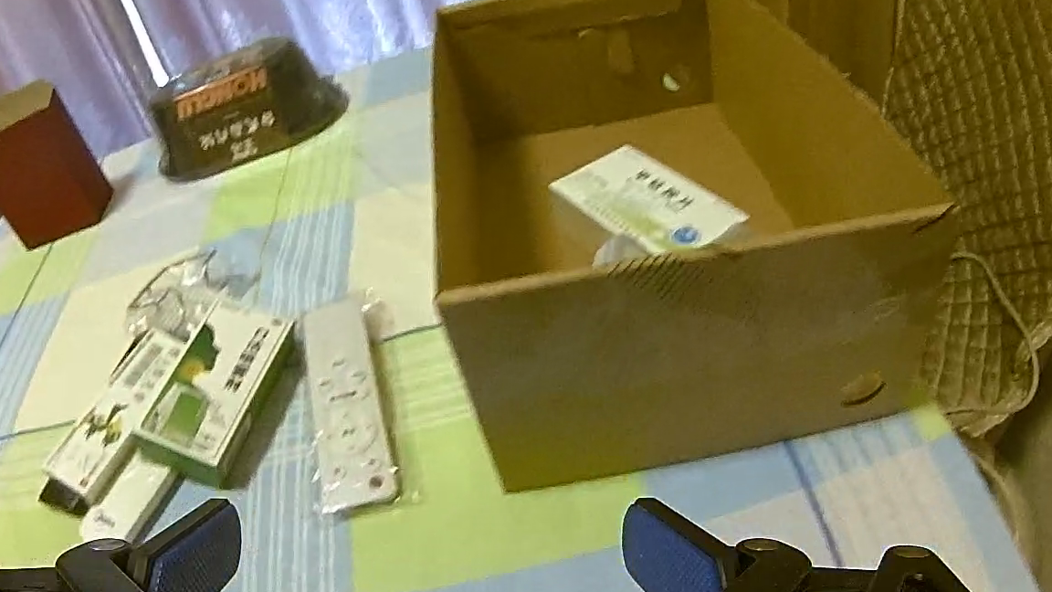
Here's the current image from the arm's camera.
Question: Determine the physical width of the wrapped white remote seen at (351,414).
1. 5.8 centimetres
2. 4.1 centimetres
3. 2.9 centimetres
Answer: 2

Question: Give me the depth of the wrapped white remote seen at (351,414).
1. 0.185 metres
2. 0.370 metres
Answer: 2

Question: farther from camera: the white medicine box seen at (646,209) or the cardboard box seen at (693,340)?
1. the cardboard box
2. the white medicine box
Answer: 2

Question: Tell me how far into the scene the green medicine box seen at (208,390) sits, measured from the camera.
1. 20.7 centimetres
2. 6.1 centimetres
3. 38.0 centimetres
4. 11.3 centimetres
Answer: 3

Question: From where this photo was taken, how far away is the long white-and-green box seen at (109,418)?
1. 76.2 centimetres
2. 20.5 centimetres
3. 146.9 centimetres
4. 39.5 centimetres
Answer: 4

